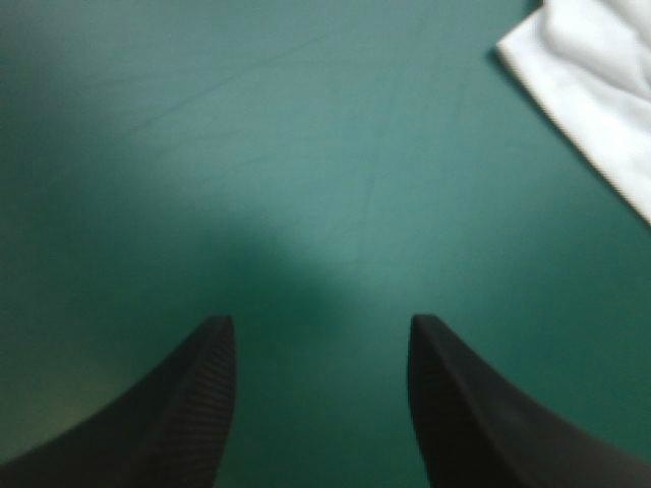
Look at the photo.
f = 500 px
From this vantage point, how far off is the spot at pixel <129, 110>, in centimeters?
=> 21.4 cm
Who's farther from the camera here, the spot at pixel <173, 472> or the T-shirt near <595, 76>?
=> The T-shirt near <595, 76>
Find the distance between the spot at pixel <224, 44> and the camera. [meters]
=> 0.217 m
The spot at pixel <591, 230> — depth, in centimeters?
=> 23.4 cm
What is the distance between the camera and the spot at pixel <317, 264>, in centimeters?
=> 21.9 cm
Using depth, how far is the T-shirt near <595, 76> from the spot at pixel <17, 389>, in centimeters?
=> 28.0 cm
